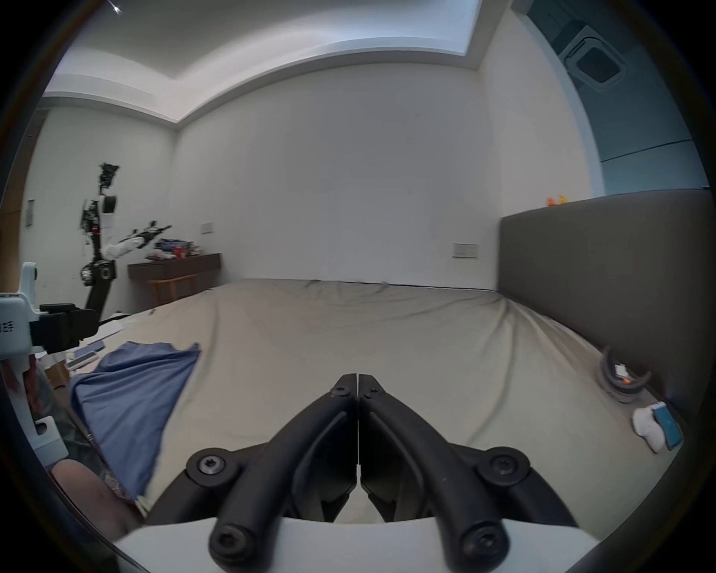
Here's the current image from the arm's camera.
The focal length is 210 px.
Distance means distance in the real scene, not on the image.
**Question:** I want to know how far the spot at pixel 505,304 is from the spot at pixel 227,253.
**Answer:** About 205cm, straight-line.

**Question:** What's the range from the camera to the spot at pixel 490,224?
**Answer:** I'd estimate 120cm.

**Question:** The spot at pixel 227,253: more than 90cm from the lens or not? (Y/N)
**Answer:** Y

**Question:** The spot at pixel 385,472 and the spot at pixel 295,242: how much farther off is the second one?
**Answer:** The spot at pixel 295,242 is 142cm farther back.

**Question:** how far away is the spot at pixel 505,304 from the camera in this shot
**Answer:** Roughly 90cm from the viewpoint.

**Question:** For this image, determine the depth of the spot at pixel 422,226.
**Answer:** I'd say 130cm.

